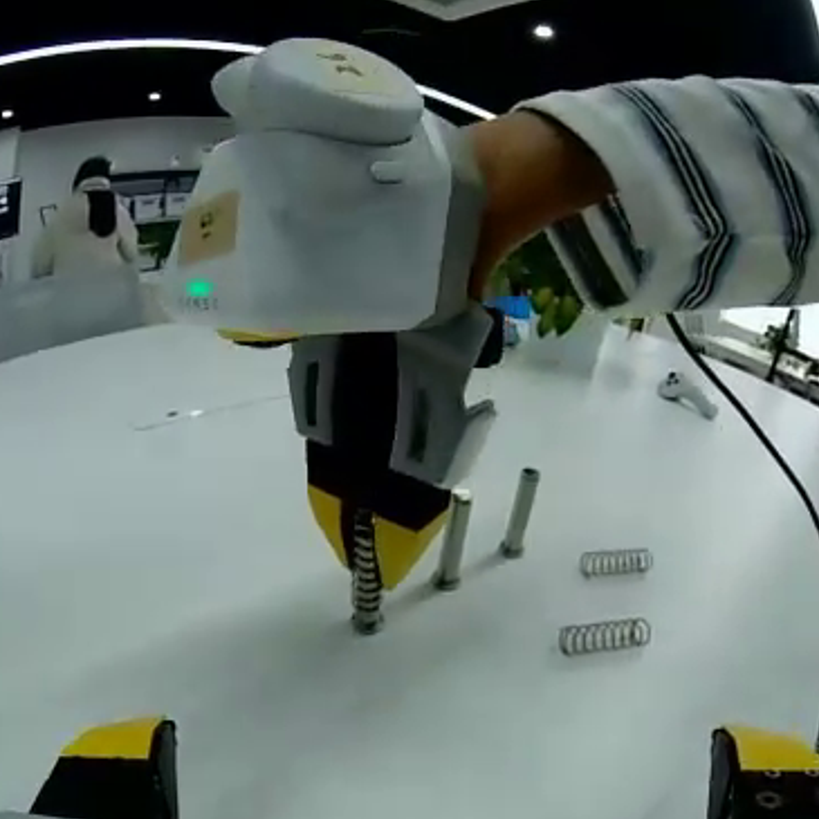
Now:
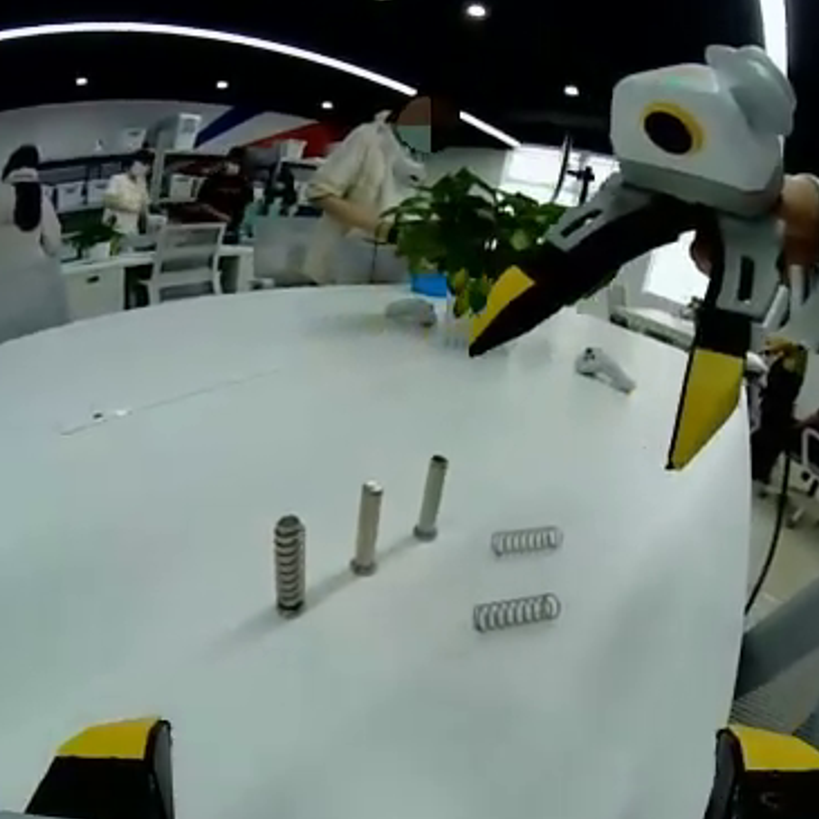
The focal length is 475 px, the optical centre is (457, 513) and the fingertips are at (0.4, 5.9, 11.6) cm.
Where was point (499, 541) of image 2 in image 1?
[588, 562]
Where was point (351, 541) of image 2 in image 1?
[435, 554]
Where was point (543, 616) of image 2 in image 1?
[632, 641]
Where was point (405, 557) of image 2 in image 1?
[489, 574]
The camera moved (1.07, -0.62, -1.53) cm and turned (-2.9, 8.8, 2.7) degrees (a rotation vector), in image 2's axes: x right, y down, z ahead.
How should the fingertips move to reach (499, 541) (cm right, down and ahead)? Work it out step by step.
Match in image 1: (588, 562)
Lens distortion: too large to triangulate
Depth: about 32.2 cm
Right of the camera = (x - centre x) * depth / focal length = (499 - 457) * 32.2 / 475 = 2.8 cm
Down from the camera = (y - centre y) * depth / focal length = (541 - 513) * 32.2 / 475 = 1.9 cm
Offset = (right, down, depth) - fingertips = (2.8, 1.9, 32.2) - (0.4, 5.9, 11.6) = (2.4, -4.0, 20.6) cm
Between the fingers? no
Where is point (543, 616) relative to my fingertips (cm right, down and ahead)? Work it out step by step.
Match in image 1: (632, 641)
Lens distortion: too large to triangulate
Depth: about 27.5 cm
Right of the camera: about 5.1 cm
Down from the camera: about 6.1 cm
Offset = (right, down, depth) - fingertips = (5.1, 6.1, 27.5) - (0.4, 5.9, 11.6) = (4.7, 0.2, 15.9) cm
Between the fingers? no
